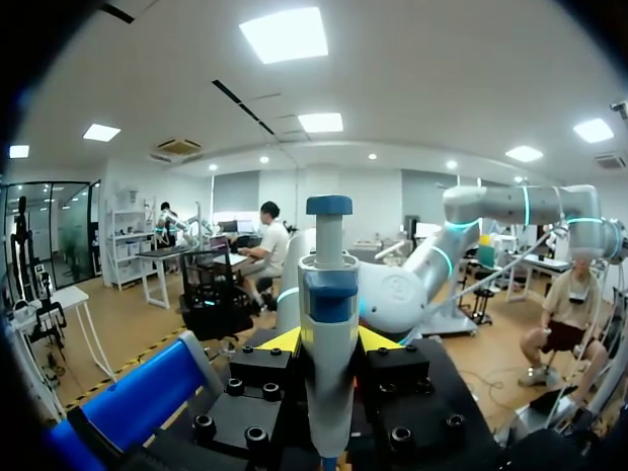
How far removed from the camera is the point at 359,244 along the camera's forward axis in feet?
12.036

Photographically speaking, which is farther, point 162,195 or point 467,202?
point 162,195

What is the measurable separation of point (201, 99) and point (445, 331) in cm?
373.7

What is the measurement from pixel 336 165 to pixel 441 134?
2789mm

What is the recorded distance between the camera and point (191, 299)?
1.406 metres

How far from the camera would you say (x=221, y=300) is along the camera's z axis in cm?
161.7

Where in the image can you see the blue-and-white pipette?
[328, 290]

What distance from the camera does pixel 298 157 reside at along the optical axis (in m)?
4.510

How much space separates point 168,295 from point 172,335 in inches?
54.74

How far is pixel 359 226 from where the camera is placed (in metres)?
5.134

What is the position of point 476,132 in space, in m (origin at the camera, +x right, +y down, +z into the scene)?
(2.428, -1.638, 2.300)

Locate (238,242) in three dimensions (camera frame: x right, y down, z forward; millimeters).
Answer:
(-1556, 134, 4251)

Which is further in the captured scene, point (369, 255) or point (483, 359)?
point (369, 255)

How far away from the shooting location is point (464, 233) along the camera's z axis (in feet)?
1.488

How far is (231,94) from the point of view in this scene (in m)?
1.953

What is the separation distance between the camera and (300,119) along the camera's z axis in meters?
2.704

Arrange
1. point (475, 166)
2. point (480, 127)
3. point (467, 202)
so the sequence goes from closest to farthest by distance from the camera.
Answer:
point (467, 202) → point (480, 127) → point (475, 166)

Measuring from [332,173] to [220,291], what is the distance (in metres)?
4.220
